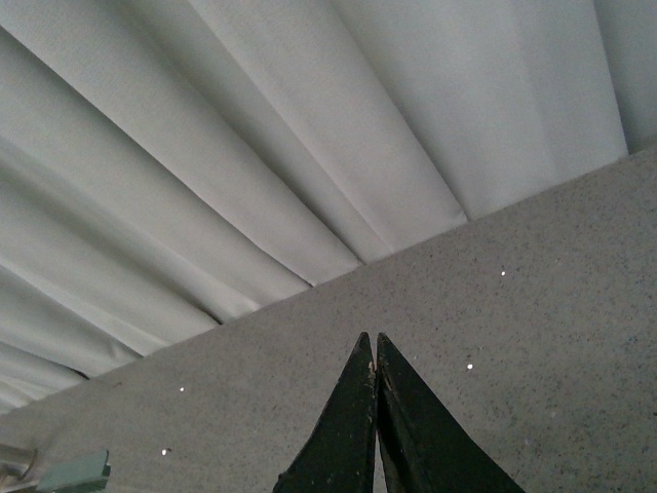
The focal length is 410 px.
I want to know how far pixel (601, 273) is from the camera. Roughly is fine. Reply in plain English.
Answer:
Close to 14 inches.
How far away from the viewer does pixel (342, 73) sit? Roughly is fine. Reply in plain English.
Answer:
Pixel (342, 73) sits about 13 inches away.
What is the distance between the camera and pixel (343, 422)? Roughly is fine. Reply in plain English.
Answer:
Maybe 3 inches.
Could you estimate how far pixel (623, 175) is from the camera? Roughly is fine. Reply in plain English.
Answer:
It's about 15 inches away.
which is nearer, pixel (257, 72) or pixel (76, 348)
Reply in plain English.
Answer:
It's pixel (257, 72).
